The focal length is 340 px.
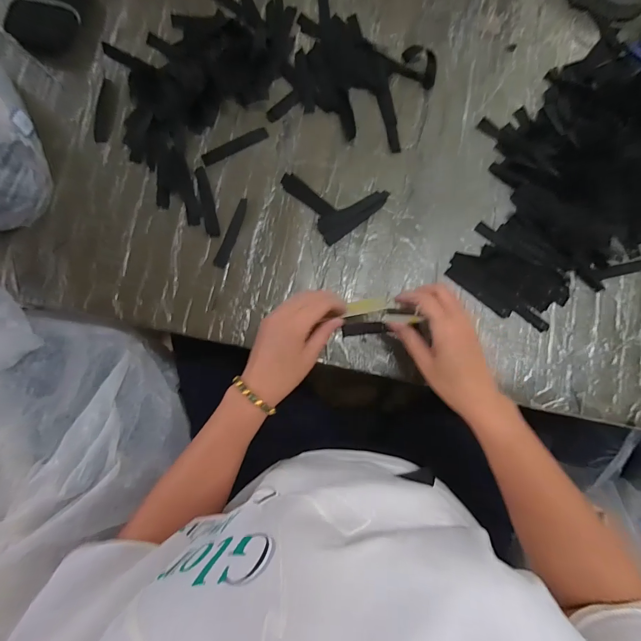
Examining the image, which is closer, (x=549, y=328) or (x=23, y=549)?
(x=23, y=549)

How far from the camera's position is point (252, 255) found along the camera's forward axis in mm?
427

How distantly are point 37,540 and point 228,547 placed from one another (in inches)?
9.71

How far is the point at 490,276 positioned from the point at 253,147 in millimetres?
342

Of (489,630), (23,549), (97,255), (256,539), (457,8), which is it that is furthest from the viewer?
(457,8)

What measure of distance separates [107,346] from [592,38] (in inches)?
30.17

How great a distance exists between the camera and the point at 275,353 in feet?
1.106

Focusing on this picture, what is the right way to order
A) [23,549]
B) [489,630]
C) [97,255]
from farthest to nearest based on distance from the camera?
1. [97,255]
2. [23,549]
3. [489,630]

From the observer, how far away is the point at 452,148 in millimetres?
450

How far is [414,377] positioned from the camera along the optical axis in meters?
0.405

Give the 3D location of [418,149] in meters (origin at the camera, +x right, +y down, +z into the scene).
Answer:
(0.129, -0.225, 0.451)

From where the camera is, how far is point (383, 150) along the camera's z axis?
1.482ft

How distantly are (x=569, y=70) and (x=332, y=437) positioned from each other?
75.4cm

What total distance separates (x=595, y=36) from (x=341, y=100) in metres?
0.363

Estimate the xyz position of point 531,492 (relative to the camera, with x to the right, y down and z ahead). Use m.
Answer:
(0.194, 0.158, 0.316)

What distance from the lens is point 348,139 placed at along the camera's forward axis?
1.483ft

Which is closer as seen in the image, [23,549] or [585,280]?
[23,549]

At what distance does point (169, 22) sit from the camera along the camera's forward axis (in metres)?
0.464

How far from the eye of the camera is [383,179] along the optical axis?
0.445 m

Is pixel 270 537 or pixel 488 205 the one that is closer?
pixel 270 537

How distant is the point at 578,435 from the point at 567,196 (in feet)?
1.102

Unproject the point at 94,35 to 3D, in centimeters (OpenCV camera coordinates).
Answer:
(-30.1, -37.9, 45.6)

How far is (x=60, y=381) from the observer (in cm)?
41.6
